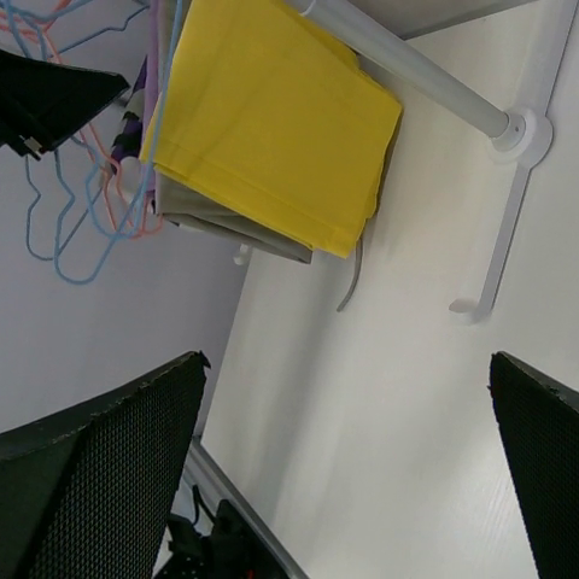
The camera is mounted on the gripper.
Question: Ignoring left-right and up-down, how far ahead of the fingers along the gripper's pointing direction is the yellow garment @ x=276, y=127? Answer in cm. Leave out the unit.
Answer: 38.3

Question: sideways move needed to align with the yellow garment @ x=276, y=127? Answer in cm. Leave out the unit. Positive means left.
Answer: 8.0

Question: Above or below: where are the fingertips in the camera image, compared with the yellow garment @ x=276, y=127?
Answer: below

